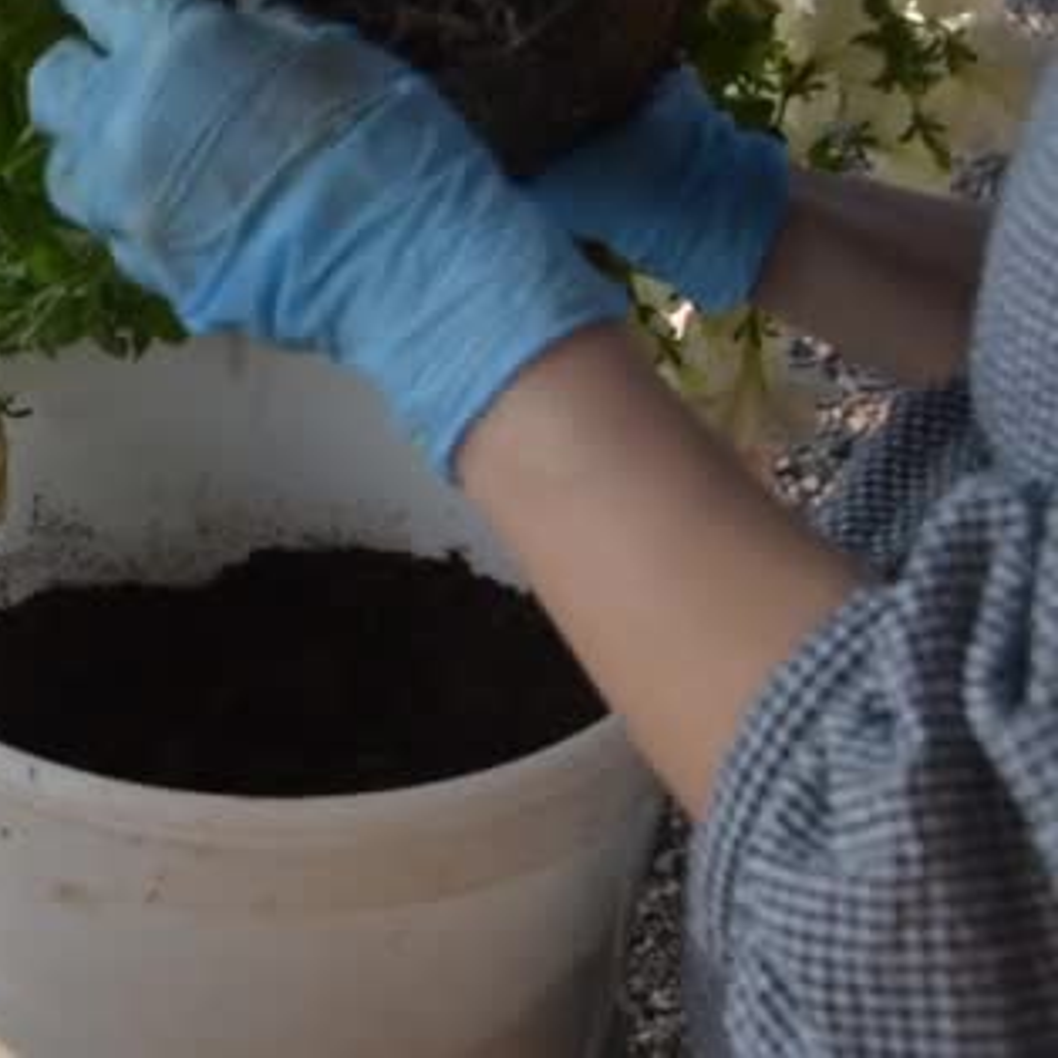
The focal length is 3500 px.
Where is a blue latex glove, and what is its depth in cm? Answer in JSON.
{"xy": [304, 197], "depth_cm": 110.9}
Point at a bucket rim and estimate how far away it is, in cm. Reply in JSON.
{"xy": [116, 793], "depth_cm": 118.2}
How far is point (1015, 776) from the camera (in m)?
1.011
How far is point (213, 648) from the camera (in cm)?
146.4
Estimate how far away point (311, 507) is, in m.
1.520
